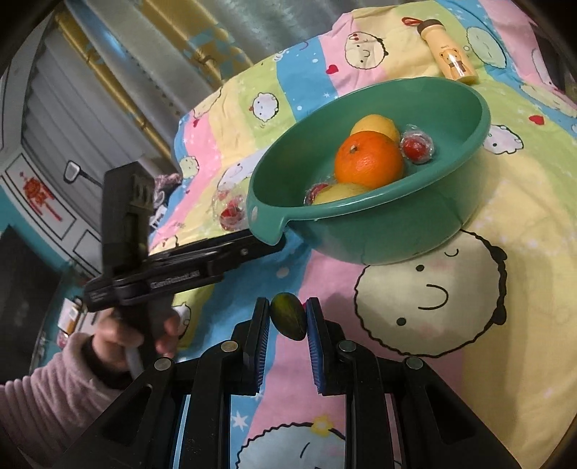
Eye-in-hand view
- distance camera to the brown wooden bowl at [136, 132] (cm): no brown wooden bowl visible
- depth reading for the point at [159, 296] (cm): 13
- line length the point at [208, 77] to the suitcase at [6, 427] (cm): not in the image
